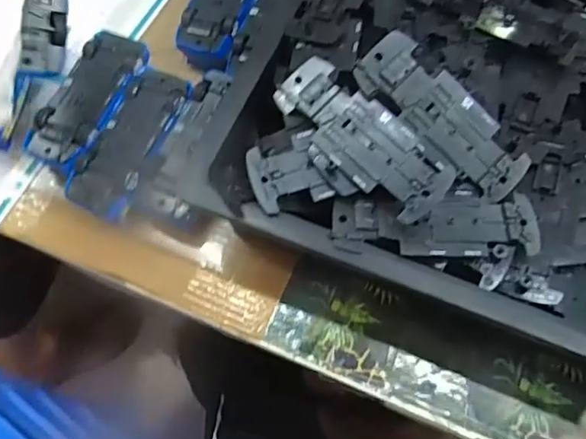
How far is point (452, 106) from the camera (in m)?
0.345
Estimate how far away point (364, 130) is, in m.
0.339
